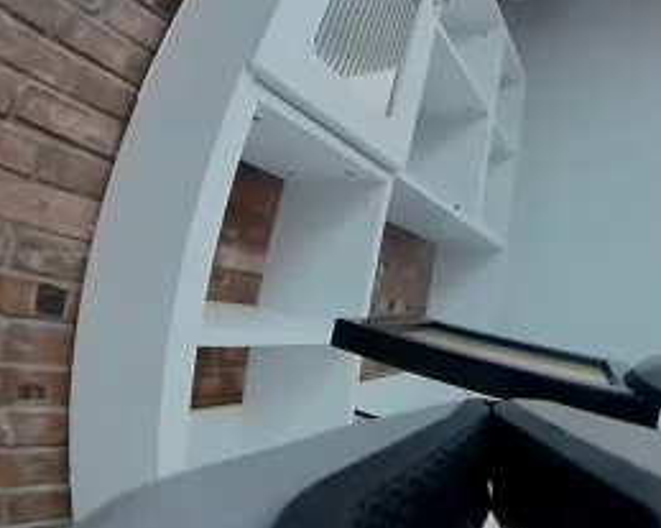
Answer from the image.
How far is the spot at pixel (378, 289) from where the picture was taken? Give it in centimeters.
Looks like 114.7 centimeters.
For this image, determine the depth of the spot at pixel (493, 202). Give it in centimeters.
It's 114.6 centimeters away.
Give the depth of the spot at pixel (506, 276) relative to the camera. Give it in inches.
Somewhere near 53.4 inches.
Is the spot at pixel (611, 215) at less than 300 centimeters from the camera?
Yes.
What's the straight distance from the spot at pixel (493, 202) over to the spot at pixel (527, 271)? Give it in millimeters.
About 354 millimeters.
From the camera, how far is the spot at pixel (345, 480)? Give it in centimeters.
It's roughly 7.5 centimeters from the lens.
